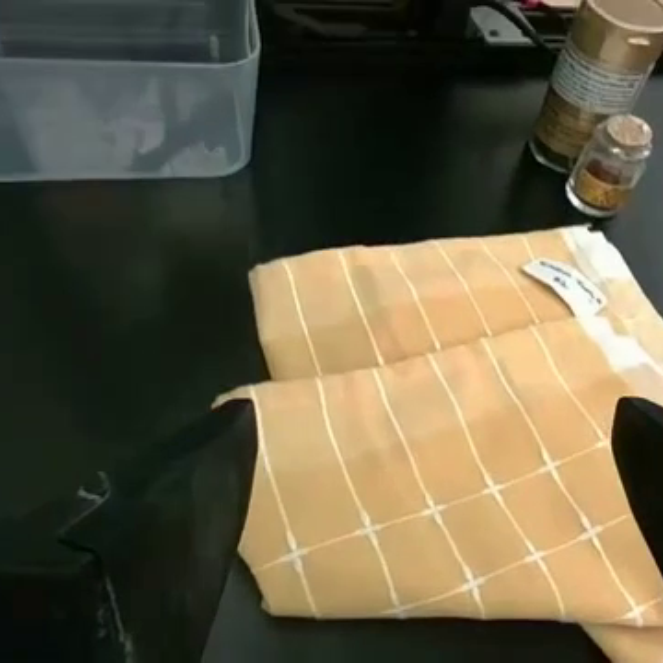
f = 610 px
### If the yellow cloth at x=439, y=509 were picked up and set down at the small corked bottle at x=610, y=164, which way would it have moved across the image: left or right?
right

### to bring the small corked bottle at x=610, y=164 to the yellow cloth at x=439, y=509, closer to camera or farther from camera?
closer

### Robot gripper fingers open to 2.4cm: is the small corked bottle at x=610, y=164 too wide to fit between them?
Yes

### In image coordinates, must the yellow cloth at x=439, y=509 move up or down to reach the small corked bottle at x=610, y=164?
up

